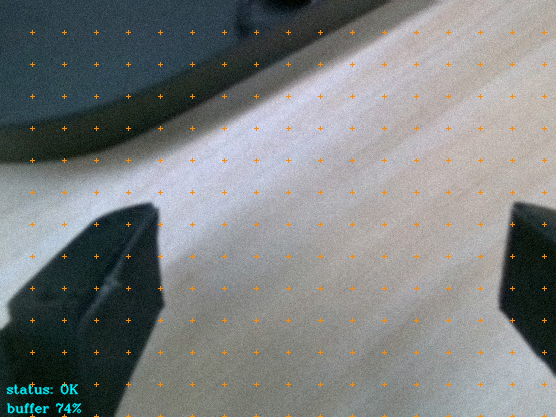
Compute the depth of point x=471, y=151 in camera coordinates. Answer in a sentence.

The depth of point x=471, y=151 is 0.155 metres.

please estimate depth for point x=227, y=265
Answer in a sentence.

The distance from the camera to point x=227, y=265 comes out to 0.137 metres.

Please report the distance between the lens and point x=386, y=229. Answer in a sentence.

Looking through the camera, point x=386, y=229 is about 0.146 metres away.

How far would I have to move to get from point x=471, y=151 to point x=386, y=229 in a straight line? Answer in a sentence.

In the real scene, point x=471, y=151 and point x=386, y=229 are separated by 0.040 metres, point to point.

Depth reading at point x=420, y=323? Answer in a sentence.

The range from the camera to point x=420, y=323 is 0.143 metres.

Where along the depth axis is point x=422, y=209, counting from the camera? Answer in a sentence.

Along the camera's viewing axis, point x=422, y=209 is 0.149 metres out.

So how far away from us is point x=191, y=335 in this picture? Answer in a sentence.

Point x=191, y=335 sits 0.133 metres from the camera.

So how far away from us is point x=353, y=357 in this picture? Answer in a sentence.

From the look of it, point x=353, y=357 is 0.138 metres from the camera.

